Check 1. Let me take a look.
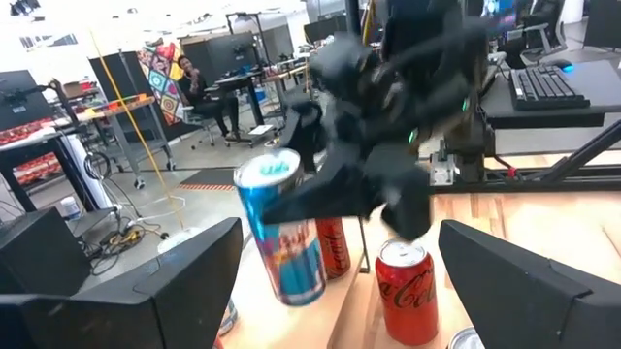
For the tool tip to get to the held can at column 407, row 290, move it 9.1 centimetres to the right, 17.4 centimetres down and 17.9 centimetres forward.
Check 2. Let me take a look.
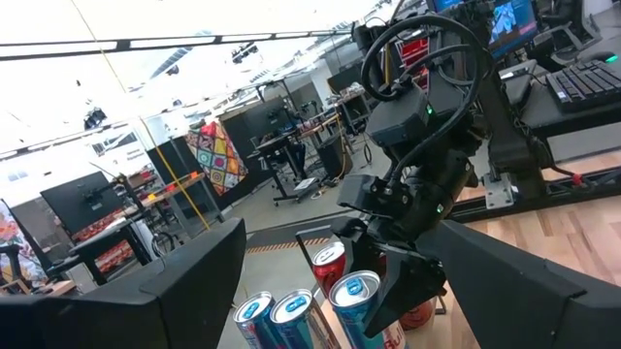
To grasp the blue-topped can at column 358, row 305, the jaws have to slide right.
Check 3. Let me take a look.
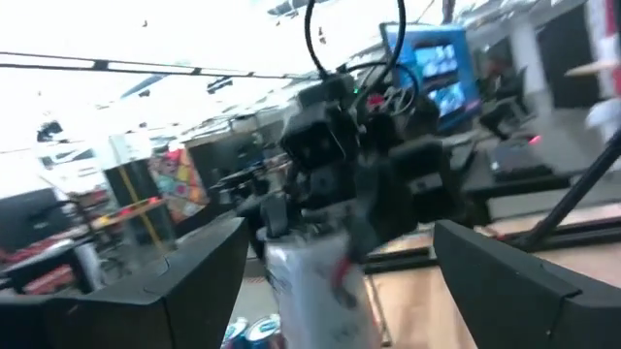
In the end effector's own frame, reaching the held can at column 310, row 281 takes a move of 1.2 centimetres to the left, 5.8 centimetres down and 4.7 centimetres forward.
